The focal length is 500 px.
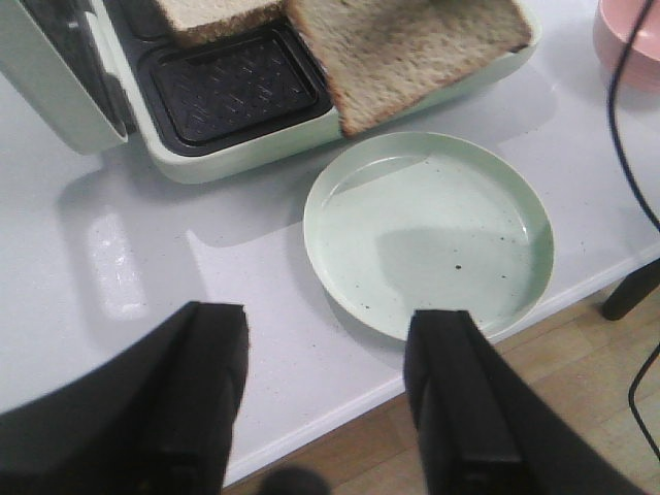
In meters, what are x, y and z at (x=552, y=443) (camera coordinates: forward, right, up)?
(0.073, 0.032, -0.031)

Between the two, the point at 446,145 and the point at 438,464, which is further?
the point at 446,145

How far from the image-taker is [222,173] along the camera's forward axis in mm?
377

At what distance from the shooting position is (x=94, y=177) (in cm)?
41.6

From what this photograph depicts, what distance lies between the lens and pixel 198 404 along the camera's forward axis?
8.4 centimetres

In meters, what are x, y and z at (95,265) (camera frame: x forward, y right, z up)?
(0.374, -0.173, -0.030)

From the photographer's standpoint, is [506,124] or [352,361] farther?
[506,124]

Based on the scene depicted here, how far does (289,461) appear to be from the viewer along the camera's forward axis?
0.316m

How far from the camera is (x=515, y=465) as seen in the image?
0.070 meters

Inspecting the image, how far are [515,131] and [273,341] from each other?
0.284 m

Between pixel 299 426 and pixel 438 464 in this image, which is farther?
pixel 299 426

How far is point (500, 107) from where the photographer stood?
1.547 feet

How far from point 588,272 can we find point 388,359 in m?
0.168

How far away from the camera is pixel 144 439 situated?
0.254ft

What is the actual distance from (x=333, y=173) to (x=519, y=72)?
0.230 m

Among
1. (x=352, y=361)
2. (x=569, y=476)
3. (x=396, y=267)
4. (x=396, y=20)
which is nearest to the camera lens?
(x=569, y=476)

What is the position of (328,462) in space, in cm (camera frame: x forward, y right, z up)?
(97.9, -0.5, -45.8)

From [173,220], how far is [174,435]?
335 mm

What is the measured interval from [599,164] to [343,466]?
0.774m

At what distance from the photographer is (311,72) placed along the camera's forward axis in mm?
407

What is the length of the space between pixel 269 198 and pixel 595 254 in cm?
25.6

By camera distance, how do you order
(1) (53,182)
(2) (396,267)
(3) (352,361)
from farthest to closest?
(1) (53,182), (2) (396,267), (3) (352,361)

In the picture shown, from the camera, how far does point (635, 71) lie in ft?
1.461
